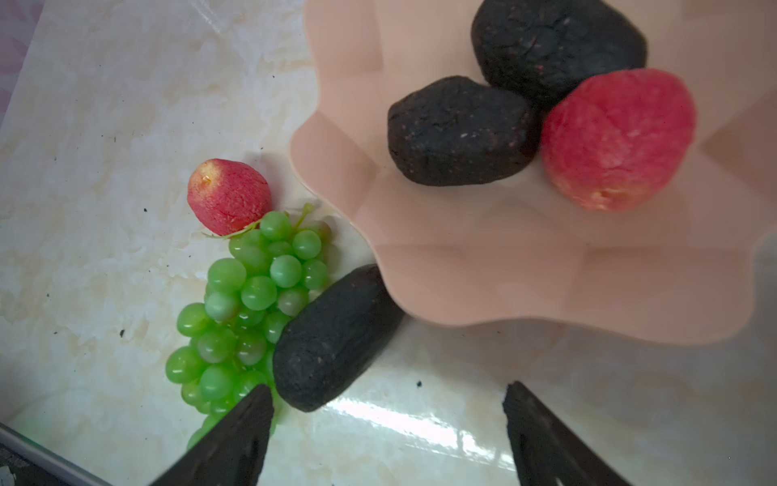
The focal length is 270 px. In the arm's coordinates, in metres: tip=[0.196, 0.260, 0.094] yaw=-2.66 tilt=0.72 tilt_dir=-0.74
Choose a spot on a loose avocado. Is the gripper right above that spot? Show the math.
Loose avocado: at (336, 336)
Spot straight below the gripper: (422, 353)
Offset right in the image ≈ -0.037 m
Offset up in the image ≈ 0.014 m
Image right, in the arm's axes = (cos(yaw), sin(yaw)) = (cos(-2.66), sin(-2.66)) = (-0.886, -0.463)
Image up, in the arm's axes = (-sin(yaw), cos(yaw)) = (0.463, -0.886)
Move = offset right × image right + offset up × image up = -0.037 × (-0.886, -0.463) + 0.014 × (0.463, -0.886) = (0.039, 0.005) m
New position = tip + move = (0.196, 0.260) + (0.039, 0.005) = (0.235, 0.265) m
Length of the move = √(0.039² + 0.005²) = 0.039 m
Lined up (within 0.02 m)? 0.039 ≥ 0.02, so no
